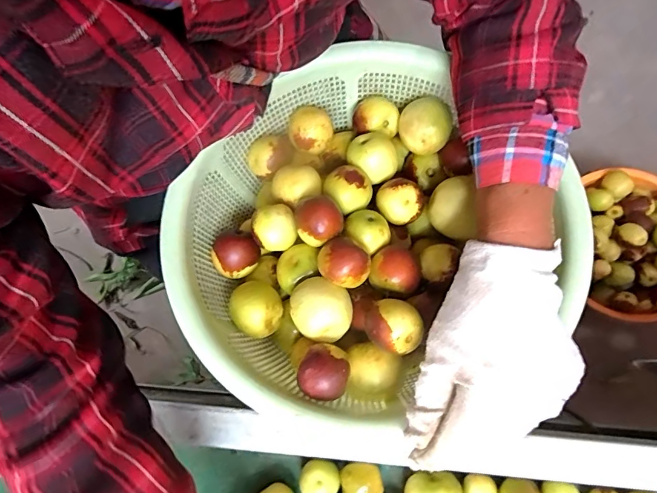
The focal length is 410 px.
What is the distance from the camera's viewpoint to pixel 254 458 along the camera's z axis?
416 mm

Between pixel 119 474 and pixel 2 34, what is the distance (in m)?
0.275

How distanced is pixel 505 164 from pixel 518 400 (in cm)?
14.6

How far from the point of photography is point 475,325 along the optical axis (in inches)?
9.50

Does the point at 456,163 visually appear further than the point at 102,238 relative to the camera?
No

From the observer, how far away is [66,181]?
0.204 metres

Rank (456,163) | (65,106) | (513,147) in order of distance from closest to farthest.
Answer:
(65,106), (513,147), (456,163)

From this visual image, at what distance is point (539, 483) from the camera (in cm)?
37.4

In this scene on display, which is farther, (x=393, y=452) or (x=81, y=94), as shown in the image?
(x=393, y=452)

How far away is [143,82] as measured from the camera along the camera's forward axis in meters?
0.171

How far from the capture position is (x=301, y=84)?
366 millimetres

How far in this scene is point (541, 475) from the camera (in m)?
0.370

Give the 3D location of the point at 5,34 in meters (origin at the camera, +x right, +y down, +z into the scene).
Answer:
(-0.117, -0.077, 0.153)

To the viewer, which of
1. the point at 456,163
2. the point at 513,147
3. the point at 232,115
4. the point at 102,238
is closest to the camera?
the point at 513,147

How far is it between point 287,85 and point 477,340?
10.30 inches

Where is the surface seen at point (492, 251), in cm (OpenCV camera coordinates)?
(10.1, 0.3, 25.1)

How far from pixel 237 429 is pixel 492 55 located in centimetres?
37.5

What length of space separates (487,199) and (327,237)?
0.386 ft

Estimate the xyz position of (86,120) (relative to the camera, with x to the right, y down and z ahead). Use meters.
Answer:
(-0.112, -0.058, 0.194)

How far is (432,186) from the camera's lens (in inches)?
15.15

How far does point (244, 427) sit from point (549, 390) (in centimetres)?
26.8

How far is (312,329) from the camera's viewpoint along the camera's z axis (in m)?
0.297

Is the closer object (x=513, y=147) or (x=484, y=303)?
(x=484, y=303)
